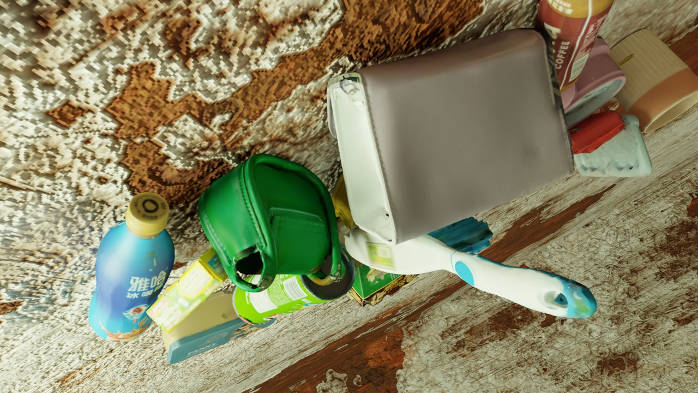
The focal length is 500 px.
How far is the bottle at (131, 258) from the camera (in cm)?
45.9
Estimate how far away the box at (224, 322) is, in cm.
73.8
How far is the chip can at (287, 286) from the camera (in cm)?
62.6
